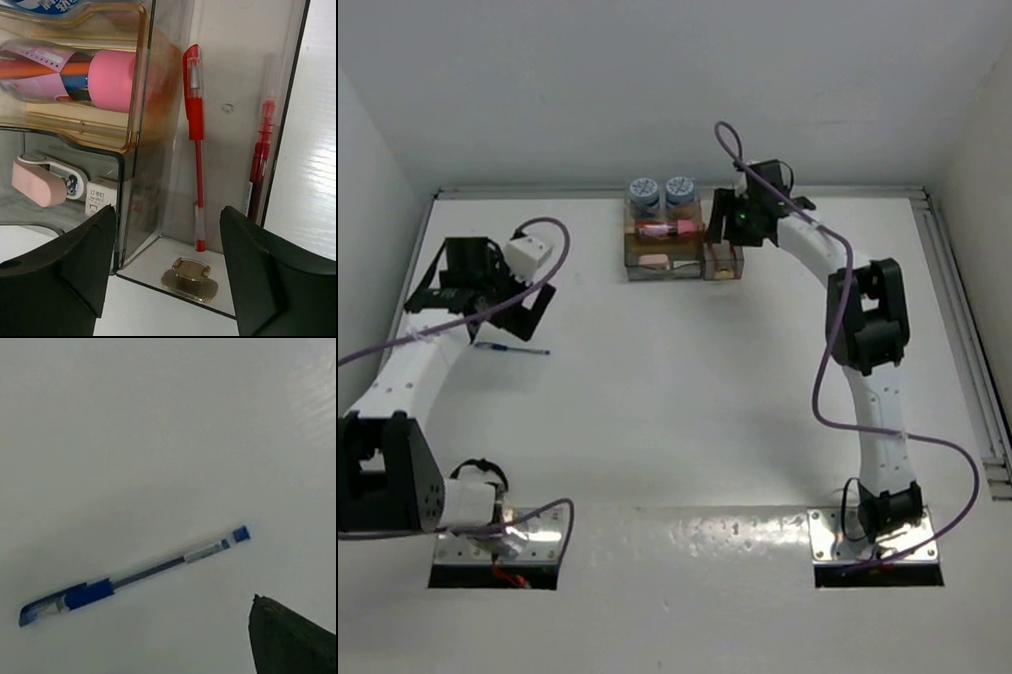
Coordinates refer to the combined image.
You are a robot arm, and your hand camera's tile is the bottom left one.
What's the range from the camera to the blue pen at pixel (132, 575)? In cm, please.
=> It's roughly 28.0 cm from the lens.
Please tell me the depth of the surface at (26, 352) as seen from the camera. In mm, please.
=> 278 mm, roughly.
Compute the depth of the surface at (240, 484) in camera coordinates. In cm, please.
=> That's 26.6 cm.
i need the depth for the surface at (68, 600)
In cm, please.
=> 28.1 cm or so.
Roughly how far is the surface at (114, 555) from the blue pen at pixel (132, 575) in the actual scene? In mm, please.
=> Around 16 mm, point to point.
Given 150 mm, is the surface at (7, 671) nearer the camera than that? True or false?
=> false
